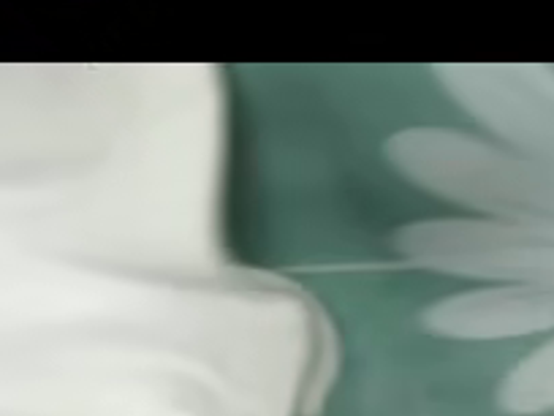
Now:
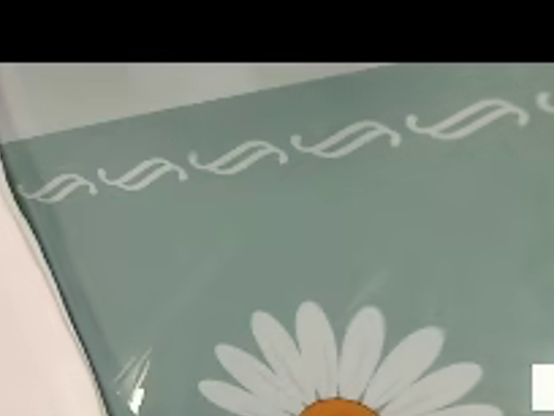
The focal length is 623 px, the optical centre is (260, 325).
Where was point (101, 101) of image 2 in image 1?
out of view
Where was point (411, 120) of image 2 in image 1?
out of view
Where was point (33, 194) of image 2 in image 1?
out of view
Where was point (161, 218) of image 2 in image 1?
out of view
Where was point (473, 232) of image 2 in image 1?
out of view
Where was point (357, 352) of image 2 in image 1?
out of view
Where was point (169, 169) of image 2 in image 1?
out of view
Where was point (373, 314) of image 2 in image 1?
out of view
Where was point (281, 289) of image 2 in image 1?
out of view
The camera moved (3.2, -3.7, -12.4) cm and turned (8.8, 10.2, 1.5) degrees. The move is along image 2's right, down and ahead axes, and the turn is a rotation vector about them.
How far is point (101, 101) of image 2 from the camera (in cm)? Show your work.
Match in image 1: out of view, so can't triangulate
Depth by eye ≈ 20.5 cm
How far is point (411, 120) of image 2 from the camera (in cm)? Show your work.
Match in image 1: out of view, so can't triangulate
Depth by eye ≈ 17.9 cm
